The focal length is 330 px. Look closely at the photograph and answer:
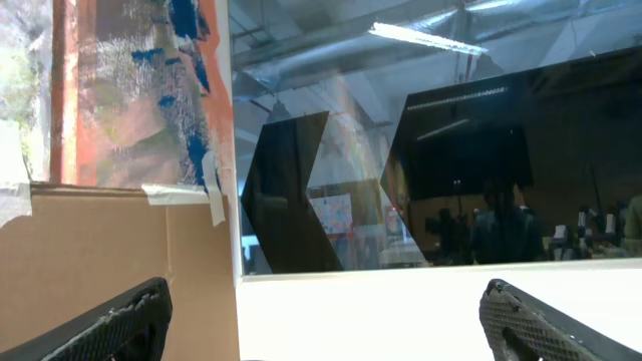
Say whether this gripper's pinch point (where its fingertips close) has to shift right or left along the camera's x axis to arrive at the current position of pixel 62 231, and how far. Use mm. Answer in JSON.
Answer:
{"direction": "left", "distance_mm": 408}

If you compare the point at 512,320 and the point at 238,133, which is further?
the point at 238,133

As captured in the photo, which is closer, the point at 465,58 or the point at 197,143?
the point at 465,58

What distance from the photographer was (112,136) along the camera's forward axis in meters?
0.617

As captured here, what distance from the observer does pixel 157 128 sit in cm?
72.0

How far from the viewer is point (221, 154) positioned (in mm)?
912

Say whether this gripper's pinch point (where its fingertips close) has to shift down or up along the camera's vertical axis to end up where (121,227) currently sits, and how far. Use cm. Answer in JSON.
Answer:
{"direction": "down", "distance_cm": 5.2}

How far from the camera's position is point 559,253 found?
676 mm

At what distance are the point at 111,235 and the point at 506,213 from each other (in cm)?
79.4

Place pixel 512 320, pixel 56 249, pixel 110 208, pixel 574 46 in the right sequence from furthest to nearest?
pixel 574 46 → pixel 110 208 → pixel 56 249 → pixel 512 320

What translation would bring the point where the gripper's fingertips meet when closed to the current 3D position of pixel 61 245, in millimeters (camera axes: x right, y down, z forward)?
(-406, 66, 406)

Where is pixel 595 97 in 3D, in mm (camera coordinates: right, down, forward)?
(569, -174, 673)

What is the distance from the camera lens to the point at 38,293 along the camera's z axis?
18.32 inches

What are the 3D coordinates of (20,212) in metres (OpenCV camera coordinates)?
(-0.430, 0.044, 0.459)

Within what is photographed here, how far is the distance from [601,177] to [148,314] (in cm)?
84.3

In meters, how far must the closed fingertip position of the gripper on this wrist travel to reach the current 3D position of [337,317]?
0.763

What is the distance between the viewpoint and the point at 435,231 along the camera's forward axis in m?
0.764

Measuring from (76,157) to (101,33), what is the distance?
0.259 metres

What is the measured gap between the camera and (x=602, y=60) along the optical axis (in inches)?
26.54

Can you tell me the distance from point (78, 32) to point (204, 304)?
613 millimetres

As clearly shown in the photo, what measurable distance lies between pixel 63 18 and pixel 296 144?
0.544 metres

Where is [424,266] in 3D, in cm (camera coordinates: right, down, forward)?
(24.0, 20.2, 76.8)

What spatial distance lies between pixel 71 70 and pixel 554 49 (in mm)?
961

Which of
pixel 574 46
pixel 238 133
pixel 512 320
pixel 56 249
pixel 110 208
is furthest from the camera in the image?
pixel 238 133

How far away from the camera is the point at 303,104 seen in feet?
2.979

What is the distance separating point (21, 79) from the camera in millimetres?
493

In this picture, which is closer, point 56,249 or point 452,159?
point 56,249
